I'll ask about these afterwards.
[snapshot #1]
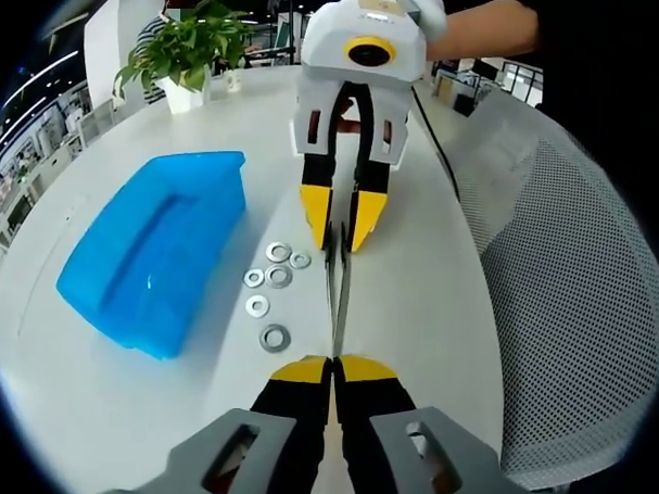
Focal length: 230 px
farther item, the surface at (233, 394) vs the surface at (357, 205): the surface at (357, 205)
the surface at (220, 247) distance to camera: 0.166 metres
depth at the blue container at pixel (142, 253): 0.158 metres
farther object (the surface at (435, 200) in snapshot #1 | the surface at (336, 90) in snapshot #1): the surface at (435, 200) in snapshot #1
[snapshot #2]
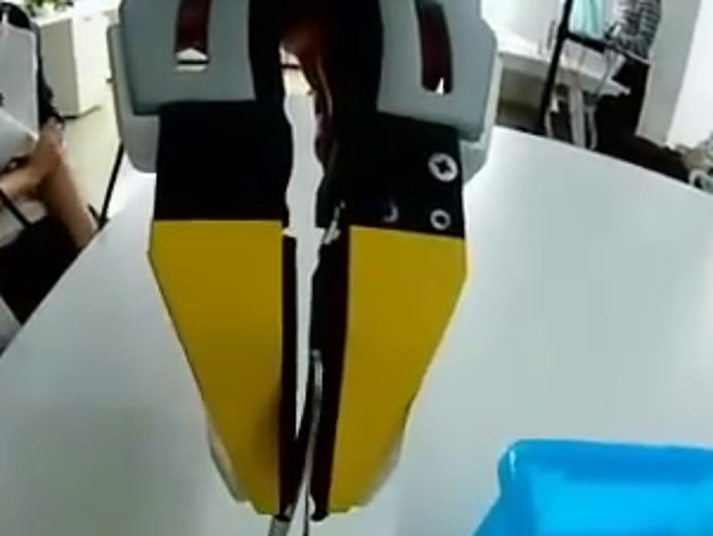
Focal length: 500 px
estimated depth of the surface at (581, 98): 2.018 metres
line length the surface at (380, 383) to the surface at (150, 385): 0.164 metres
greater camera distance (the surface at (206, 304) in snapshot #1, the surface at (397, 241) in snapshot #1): the surface at (397, 241) in snapshot #1
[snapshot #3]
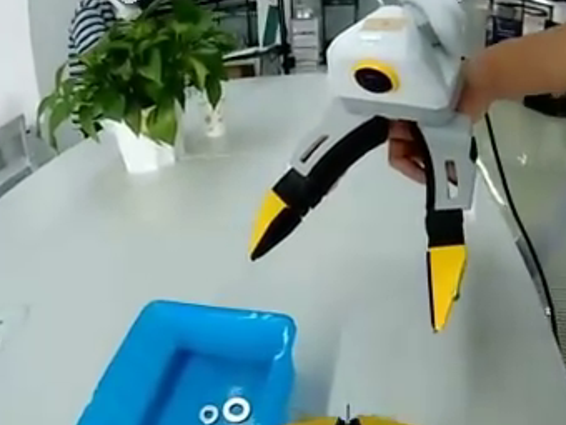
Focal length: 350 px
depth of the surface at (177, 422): 0.212 metres
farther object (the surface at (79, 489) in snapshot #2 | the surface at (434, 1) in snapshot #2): the surface at (79, 489) in snapshot #2
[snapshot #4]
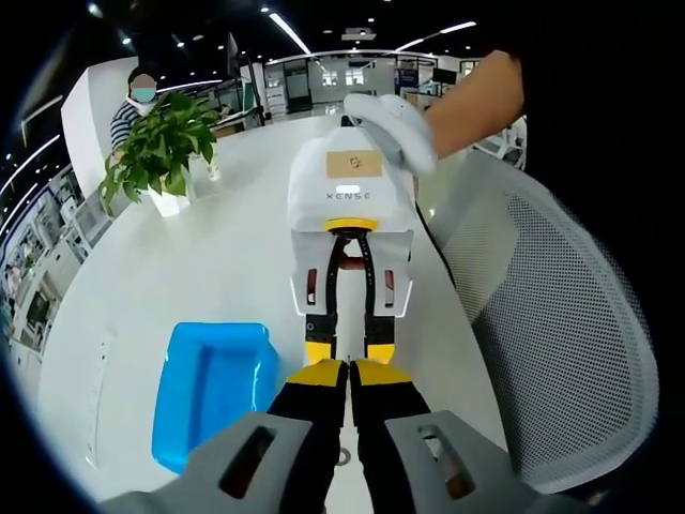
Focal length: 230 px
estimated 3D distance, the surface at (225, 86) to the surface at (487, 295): 6.189 metres
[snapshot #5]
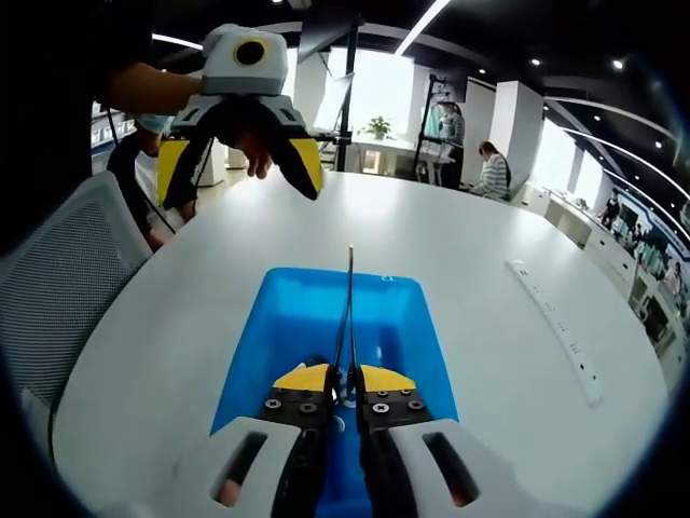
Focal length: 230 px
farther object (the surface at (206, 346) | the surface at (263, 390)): the surface at (206, 346)
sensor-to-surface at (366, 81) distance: 2.913 metres
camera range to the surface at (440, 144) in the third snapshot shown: 0.200 metres
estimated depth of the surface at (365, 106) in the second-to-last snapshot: 0.093 metres
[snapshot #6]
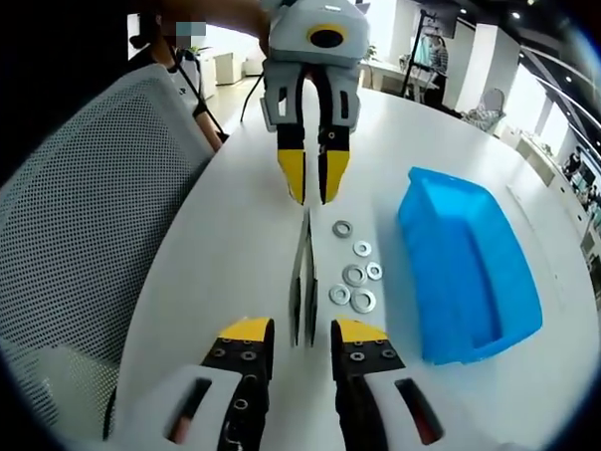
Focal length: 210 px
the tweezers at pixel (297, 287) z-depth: 0.148 metres
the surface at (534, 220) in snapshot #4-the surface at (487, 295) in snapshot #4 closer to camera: the surface at (534, 220) in snapshot #4
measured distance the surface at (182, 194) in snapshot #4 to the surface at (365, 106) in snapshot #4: 0.538 metres
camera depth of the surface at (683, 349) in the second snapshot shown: 0.295 metres
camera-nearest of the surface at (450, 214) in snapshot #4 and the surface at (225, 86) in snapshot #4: the surface at (450, 214) in snapshot #4
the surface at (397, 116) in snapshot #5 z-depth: 3.201 metres
